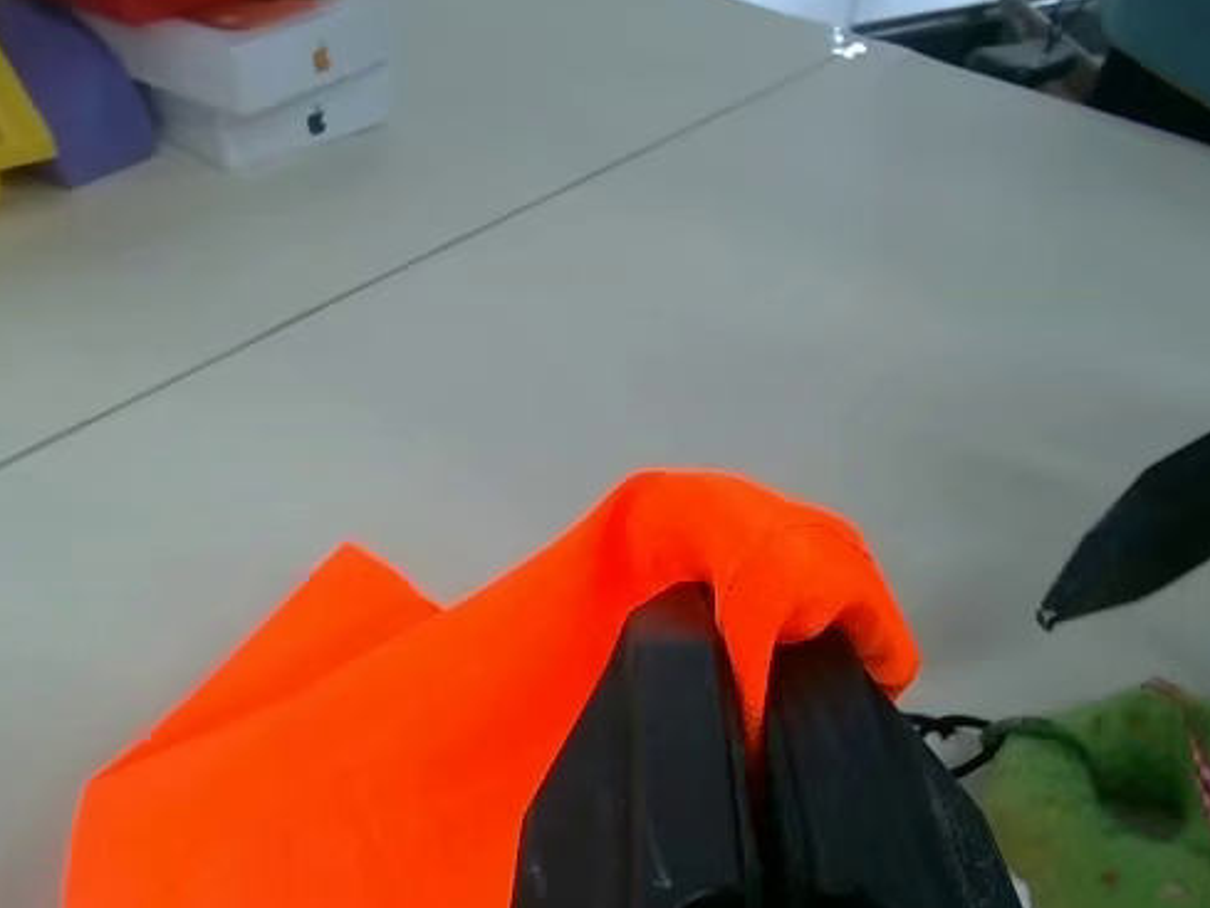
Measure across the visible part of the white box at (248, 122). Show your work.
Actual span ≈ 10.1 cm
Edge pixels: (158, 133), (387, 107)
Span in pixels = √((387 - 158)² + (133 - 107)²) = 230 px
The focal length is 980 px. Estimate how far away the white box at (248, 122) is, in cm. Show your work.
Depth = focal length · actual span / span in pixels = 980 · 10.1 / 230 = 43.0 cm
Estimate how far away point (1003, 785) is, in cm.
20.1
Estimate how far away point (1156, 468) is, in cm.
21.5
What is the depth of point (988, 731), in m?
0.22
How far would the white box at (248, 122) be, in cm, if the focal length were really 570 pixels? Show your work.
Depth = focal length · actual span / span in pixels = 570 · 10.1 / 230 = 25.0 cm
